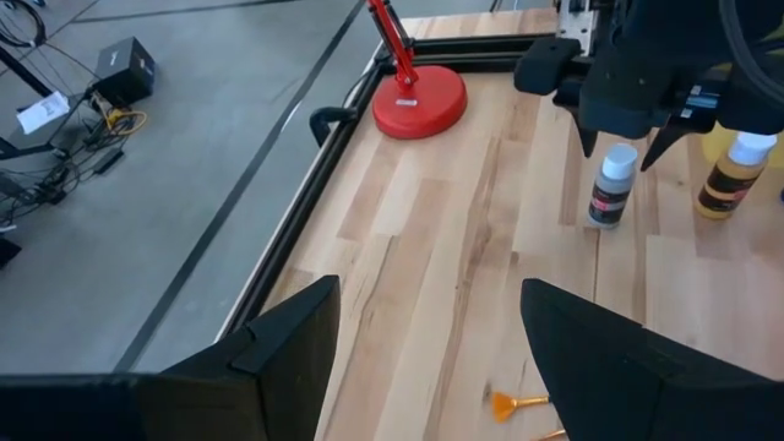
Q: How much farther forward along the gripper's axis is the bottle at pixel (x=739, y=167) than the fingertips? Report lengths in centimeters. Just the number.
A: 25
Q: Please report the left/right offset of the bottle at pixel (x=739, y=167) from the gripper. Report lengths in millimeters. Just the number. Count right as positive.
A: 296
